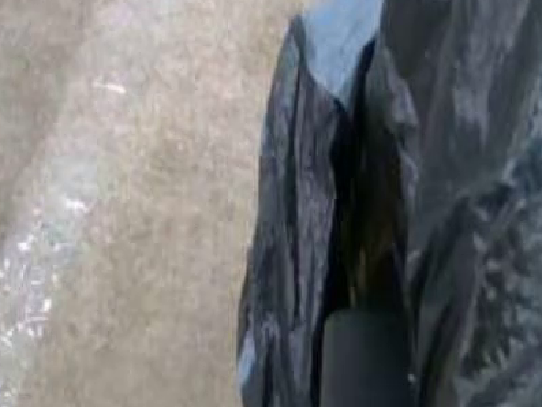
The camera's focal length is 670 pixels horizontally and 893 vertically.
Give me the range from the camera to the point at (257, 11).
61.6 centimeters
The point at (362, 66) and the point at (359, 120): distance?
0.9 centimeters
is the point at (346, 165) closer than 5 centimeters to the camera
nope
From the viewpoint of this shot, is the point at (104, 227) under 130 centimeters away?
yep
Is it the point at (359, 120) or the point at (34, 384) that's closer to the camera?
the point at (359, 120)
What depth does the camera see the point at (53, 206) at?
50.9 centimeters
